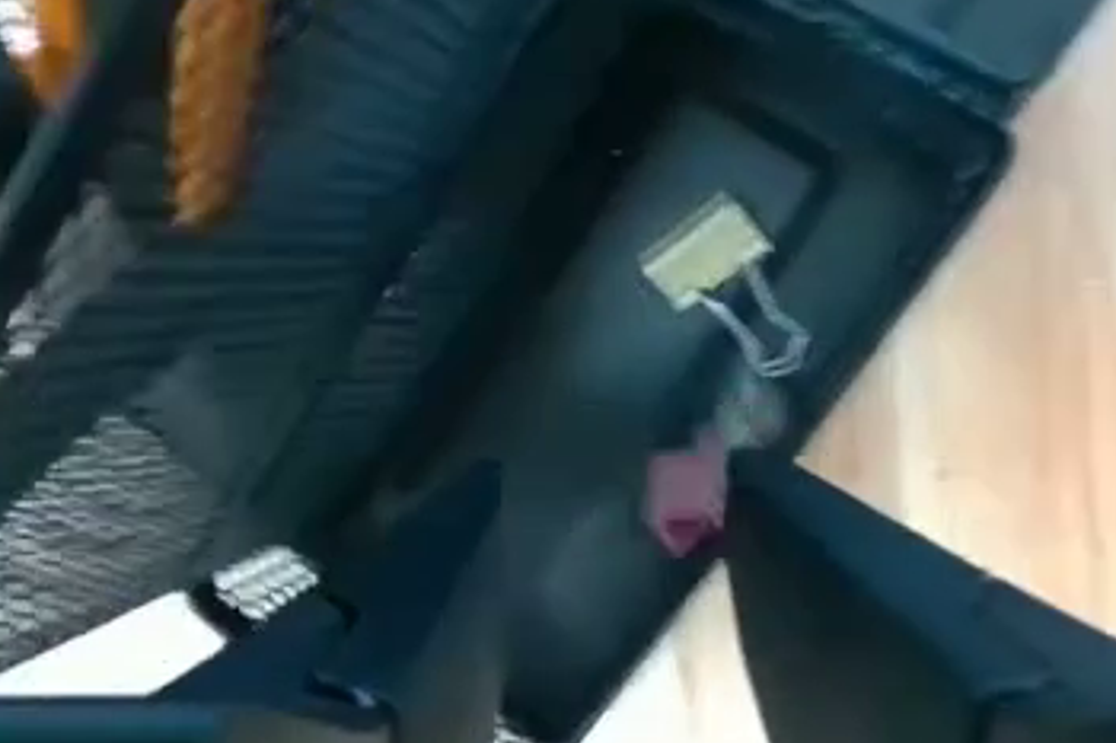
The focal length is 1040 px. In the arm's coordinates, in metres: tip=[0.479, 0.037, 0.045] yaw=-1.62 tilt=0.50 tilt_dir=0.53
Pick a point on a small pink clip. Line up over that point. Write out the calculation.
Small pink clip: at (687, 499)
Where the gripper would land: (678, 476)
Offset right in the picture ≈ 0.001 m
Offset up in the picture ≈ -0.004 m
Picture right, in the arm's axes = (cos(yaw), sin(yaw)) = (cos(-1.62), sin(-1.62)) = (-0.049, -0.999)
Picture up, in the arm's axes = (-sin(yaw), cos(yaw)) = (0.999, -0.049)
Move = offset right · picture right + offset up · picture up = 0.001 · (-0.049, -0.999) + (-0.004) · (0.999, -0.049) = (-0.004, -0.001) m
Target = tip + move = (0.479, 0.037) + (-0.004, -0.001) = (0.475, 0.036) m
Length of the move = √((-0.004)² + (-0.001)²) = 0.004 m
Lined up before moving (within 0.02 m)? 0.004 < 0.02, so yes
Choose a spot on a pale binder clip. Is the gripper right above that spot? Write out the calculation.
Pale binder clip: at (712, 269)
Where the gripper would land: (678, 476)
Offset right in the picture ≈ 0.006 m
Offset up in the picture ≈ 0.028 m
Picture right, in the arm's axes = (cos(yaw), sin(yaw)) = (cos(-1.62), sin(-1.62)) = (-0.049, -0.999)
Picture up, in the arm's axes = (-sin(yaw), cos(yaw)) = (0.999, -0.049)
Move = offset right · picture right + offset up · picture up = 0.006 · (-0.049, -0.999) + 0.028 · (0.999, -0.049) = (0.028, -0.007) m
Target = tip + move = (0.479, 0.037) + (0.028, -0.007) = (0.507, 0.030) m
Length of the move = √(0.028² + (-0.007)²) = 0.029 m
Lined up (within 0.02 m)? 0.029 ≥ 0.02, so no
